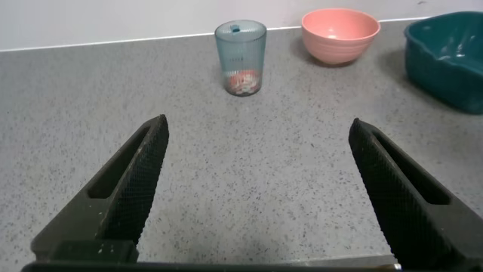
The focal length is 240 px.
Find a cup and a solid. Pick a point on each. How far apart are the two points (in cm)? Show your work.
Cup: at (241, 46), depth ≈ 37.3 cm
Solid: at (241, 80), depth ≈ 42.3 cm
Difference in the image plane ≈ 4.1 cm
Depth difference = 42.3 - 37.3 = 5.0 cm
Straight-line distance = √(difference in the image plane² + depth difference²) = √(4.1² + 5.0²) = 6.5 cm
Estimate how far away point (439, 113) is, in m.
0.393
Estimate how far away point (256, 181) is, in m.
0.323
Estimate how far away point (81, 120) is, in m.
0.428
